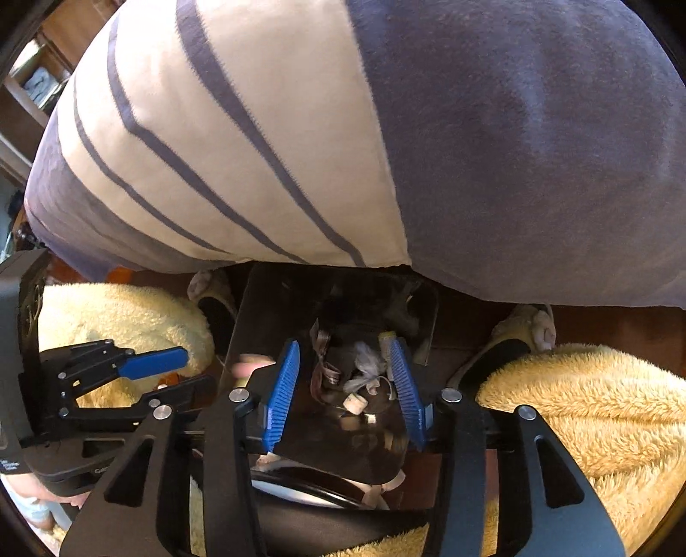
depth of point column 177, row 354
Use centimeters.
Approximately 16.9 cm.

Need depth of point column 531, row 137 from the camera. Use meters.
I'd say 0.052 m.

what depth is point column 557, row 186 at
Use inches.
Depth: 2.4 in.

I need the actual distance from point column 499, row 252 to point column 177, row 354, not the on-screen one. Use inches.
Around 8.9 in.

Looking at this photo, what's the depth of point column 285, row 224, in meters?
Close to 0.153 m.

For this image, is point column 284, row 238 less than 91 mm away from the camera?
No.

